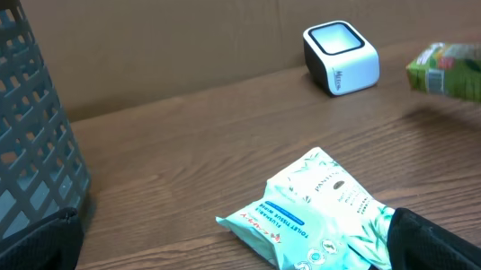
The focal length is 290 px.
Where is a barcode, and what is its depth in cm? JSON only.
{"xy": [436, 74], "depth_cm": 34.0}
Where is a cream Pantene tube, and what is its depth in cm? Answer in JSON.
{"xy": [314, 179], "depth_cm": 29.2}
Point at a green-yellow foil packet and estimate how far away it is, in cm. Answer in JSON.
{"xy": [464, 71], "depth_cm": 31.6}
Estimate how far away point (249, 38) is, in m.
0.597
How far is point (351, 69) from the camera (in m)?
0.463
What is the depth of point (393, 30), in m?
0.612
